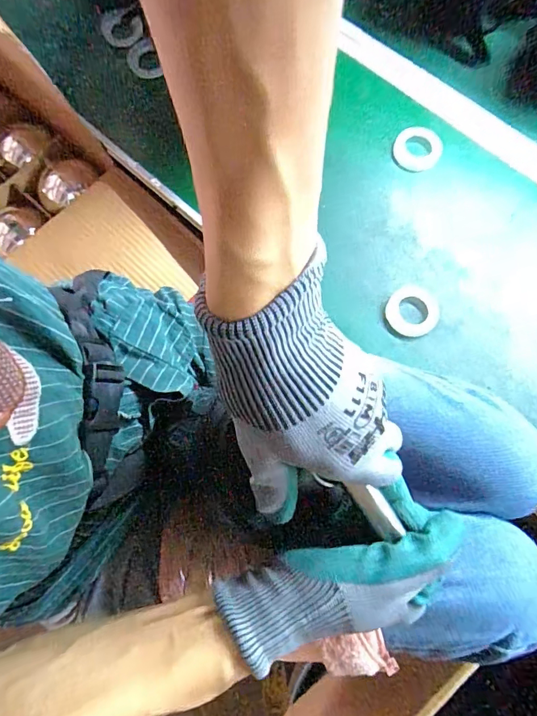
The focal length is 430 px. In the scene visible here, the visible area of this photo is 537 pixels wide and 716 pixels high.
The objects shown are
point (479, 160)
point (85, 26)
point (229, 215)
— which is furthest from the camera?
point (85, 26)

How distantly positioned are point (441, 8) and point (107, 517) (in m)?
0.80

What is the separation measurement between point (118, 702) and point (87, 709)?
0.056 feet

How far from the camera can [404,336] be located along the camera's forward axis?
1.673ft

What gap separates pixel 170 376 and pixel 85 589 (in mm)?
188

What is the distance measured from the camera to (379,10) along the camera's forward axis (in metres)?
0.68

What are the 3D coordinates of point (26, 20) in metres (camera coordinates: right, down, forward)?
(-0.381, -0.532, 0.678)

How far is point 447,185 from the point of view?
565mm

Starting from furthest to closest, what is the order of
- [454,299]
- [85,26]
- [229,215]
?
[85,26] → [454,299] → [229,215]

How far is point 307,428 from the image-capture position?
0.21 meters

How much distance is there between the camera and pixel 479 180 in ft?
1.86

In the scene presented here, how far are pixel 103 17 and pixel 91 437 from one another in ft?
2.17

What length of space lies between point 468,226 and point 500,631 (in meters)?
0.44

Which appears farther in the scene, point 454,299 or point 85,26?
point 85,26

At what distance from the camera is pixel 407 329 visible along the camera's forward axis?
0.51m

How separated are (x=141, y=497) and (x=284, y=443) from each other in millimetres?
201

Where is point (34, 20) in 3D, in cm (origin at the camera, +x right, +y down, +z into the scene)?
(-36.5, -52.7, 67.1)

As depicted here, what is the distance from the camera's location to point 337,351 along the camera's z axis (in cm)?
21.7

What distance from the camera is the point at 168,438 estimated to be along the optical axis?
0.37m

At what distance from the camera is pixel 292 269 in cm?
17.5

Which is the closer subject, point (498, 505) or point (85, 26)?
point (498, 505)

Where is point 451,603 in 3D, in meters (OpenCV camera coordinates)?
(0.133, 0.180, 0.314)

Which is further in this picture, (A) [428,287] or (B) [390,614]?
(A) [428,287]
